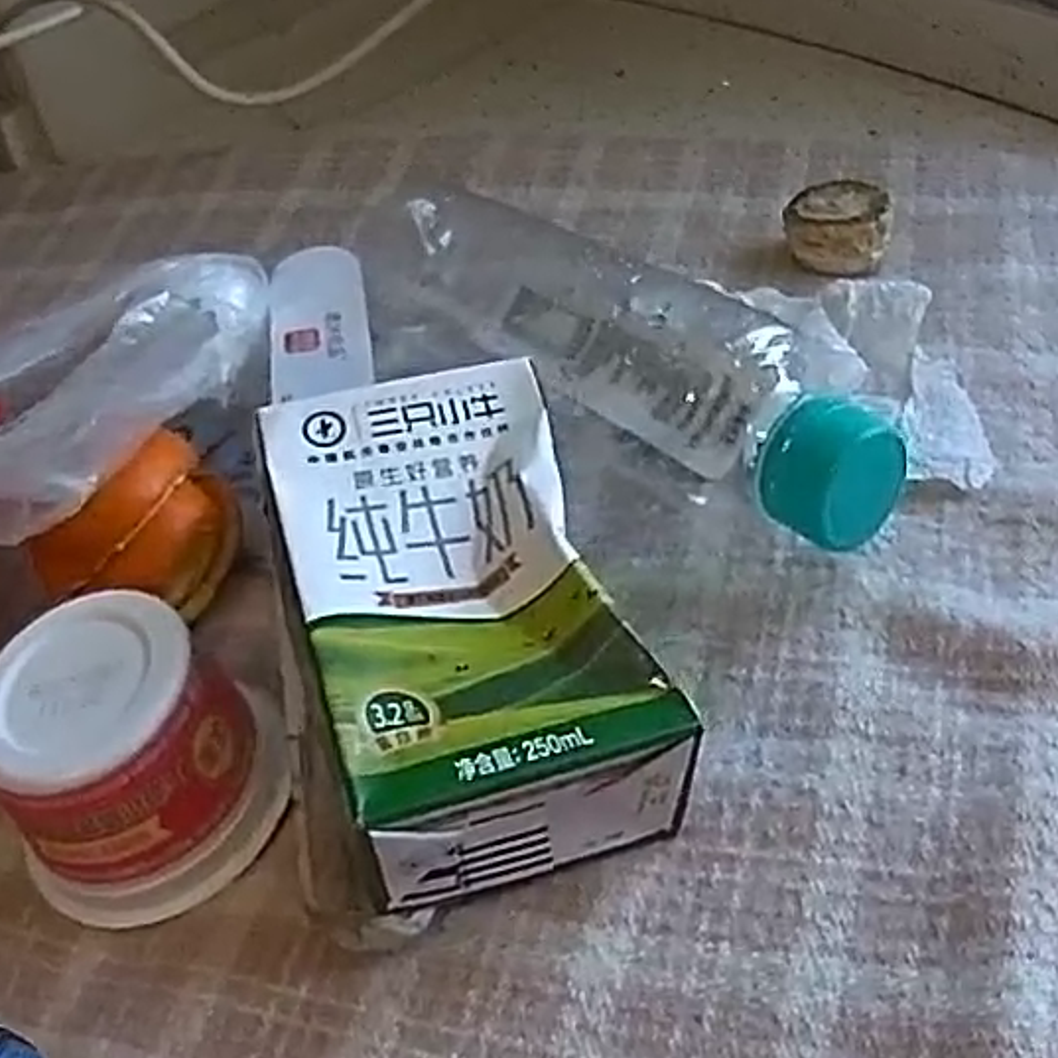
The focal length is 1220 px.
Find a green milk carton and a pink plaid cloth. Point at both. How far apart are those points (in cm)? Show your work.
Green milk carton: at (460, 637), depth ≈ 22.5 cm
Pink plaid cloth: at (982, 873), depth ≈ 22.2 cm
Difference across the image ≈ 10.9 cm
Depth difference = 22.5 - 22.2 = 0.3 cm
Total distance = √(difference across the image² + depth difference²) = √(10.9² + 0.3²) = 10.9 cm
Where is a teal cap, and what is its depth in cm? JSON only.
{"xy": [832, 475], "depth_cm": 25.0}
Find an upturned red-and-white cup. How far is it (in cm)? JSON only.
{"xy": [125, 755], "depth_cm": 23.3}
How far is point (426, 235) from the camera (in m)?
0.41
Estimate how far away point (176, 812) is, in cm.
24.7
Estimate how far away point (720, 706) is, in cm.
26.1
